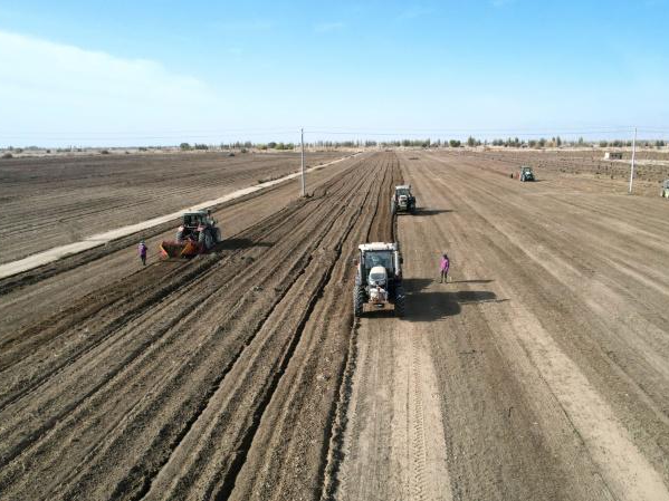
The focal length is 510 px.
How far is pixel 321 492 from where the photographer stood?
8.14 m

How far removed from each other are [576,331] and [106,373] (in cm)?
1240

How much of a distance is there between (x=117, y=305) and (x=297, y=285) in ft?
19.9

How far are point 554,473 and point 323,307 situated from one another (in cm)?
967

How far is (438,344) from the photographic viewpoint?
1366cm

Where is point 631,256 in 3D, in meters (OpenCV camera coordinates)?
(13.95, 0.26, 23.11)

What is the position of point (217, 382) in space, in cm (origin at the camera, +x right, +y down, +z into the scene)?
(-262, 297, 1187)

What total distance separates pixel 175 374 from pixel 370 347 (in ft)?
15.8

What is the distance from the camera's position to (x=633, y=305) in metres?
16.4

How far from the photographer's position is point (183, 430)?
994 centimetres

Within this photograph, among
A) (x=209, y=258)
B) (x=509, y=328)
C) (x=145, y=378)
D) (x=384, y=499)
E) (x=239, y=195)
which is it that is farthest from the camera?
(x=239, y=195)

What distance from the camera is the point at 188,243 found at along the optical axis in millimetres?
24081

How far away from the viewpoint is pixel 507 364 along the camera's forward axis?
1238 cm

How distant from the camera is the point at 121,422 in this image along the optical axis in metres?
10.3

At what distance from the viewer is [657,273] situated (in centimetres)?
2003

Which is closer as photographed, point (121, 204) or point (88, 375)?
point (88, 375)

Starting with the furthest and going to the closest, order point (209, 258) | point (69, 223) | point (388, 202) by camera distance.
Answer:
point (388, 202)
point (69, 223)
point (209, 258)

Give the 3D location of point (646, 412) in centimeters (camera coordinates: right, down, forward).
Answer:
(637, 331, 1003)

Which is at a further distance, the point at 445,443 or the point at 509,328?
the point at 509,328

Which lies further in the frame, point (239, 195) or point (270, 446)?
point (239, 195)

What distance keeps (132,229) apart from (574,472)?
3006cm

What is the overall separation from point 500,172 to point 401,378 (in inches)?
2703

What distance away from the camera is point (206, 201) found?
4720 centimetres
